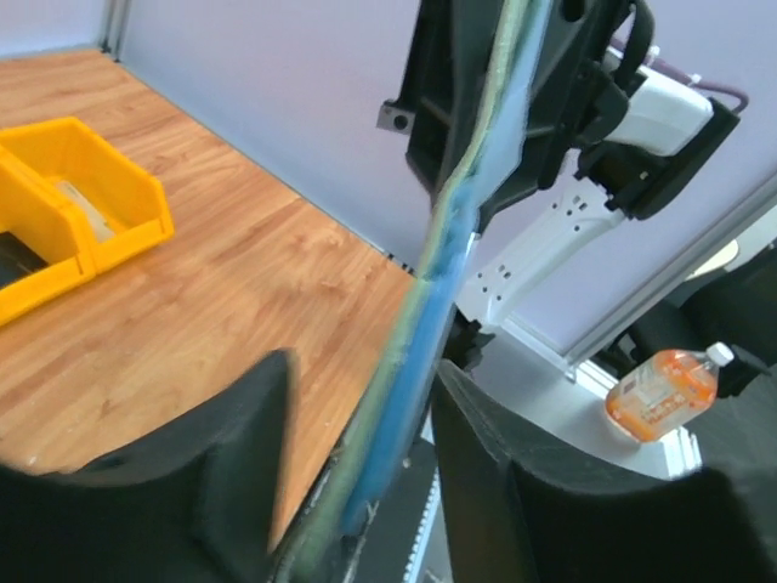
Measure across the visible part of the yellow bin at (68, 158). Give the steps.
Actual span ≈ 18.5 cm
Edges: (39, 123), (147, 248)
Span in pixels = √((147 - 39)² + (248 - 123)²) = 165 px
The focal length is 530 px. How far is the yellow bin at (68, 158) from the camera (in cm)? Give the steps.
Distance from the camera = focal length · actual span / span in pixels = 530 · 18.5 / 165 = 59.4 cm
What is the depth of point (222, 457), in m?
0.081
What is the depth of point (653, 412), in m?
0.823
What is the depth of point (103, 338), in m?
0.536
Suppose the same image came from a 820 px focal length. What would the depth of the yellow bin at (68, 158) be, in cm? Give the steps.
Distance from the camera = focal length · actual span / span in pixels = 820 · 18.5 / 165 = 91.9 cm
